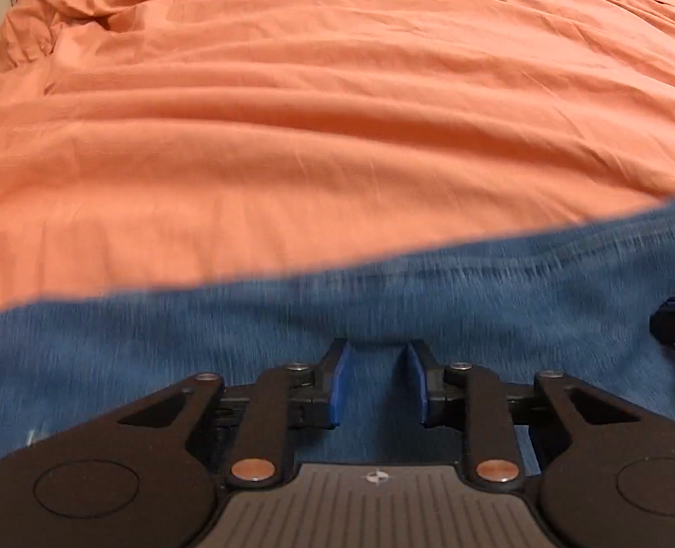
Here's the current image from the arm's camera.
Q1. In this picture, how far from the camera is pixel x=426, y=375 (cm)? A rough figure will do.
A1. About 11 cm from the camera.

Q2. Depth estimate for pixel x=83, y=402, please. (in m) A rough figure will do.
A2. The camera is 0.13 m from pixel x=83, y=402.

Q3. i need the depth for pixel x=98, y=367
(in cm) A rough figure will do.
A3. 14 cm.

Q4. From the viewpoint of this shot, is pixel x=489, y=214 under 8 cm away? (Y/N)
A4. N

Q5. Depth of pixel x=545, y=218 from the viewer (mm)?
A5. Depth: 187 mm.

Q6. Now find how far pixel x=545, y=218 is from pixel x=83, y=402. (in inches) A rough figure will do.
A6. Just about 9 in.

